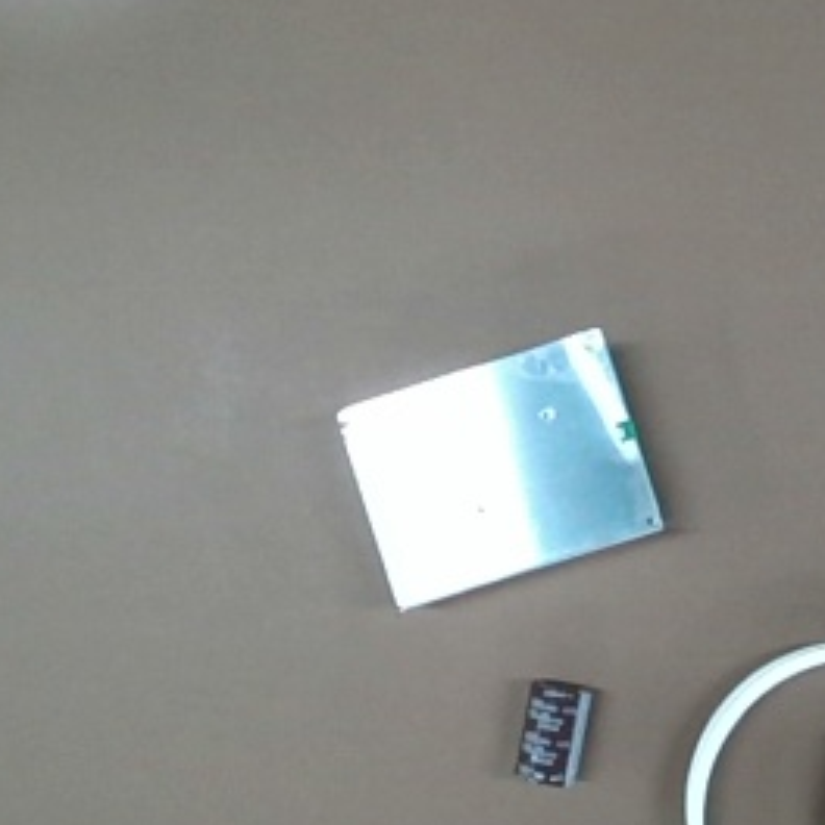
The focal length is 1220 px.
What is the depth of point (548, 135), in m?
0.605
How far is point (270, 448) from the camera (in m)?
0.609
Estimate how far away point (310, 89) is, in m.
0.610
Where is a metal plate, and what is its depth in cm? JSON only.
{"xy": [501, 470], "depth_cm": 56.6}
